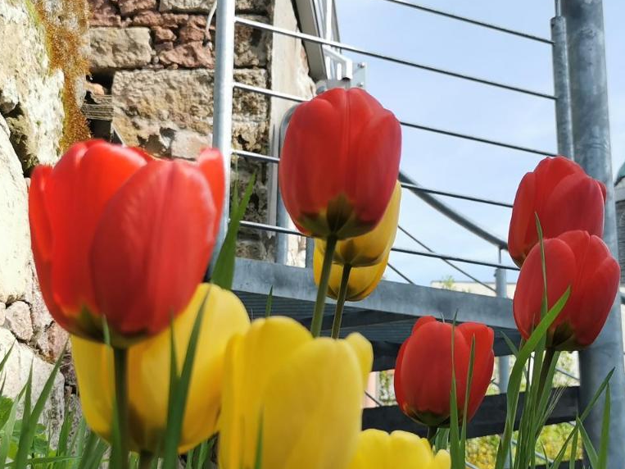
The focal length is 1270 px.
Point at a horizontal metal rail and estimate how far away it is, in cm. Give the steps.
Pixel: (407, 125)
Opposite edges: (233, 84), (554, 154)
Apparent size = √((554 − 233)² + (154 − 84)²) = 329 px
True size ≈ 89.4 cm
Depth = focal length × true size ÷ apparent size = 1270 × 89.4 ÷ 329 = 345.1 cm
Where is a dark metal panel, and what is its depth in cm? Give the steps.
Pixel: (479, 422)
Opposite edges: (363, 424), (577, 408)
Apparent size = √((577 − 363)² + (424 − 408)²) = 215 px
True size ≈ 63.5 cm
Depth = focal length × true size ÷ apparent size = 1270 × 63.5 ÷ 215 = 375.1 cm
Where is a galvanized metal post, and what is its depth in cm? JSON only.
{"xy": [224, 61], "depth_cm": 336.3}
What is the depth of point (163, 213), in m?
1.51
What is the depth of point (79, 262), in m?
1.52
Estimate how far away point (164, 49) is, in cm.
444.6
